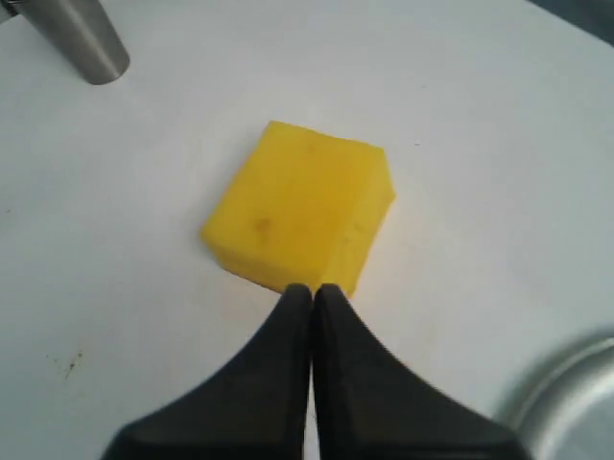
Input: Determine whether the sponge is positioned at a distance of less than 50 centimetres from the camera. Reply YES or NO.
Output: YES.
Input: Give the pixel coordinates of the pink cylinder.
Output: Not in view.
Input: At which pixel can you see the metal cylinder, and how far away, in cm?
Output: x=82, y=37, 49.9 centimetres
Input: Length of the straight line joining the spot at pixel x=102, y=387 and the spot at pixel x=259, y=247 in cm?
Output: 16.9
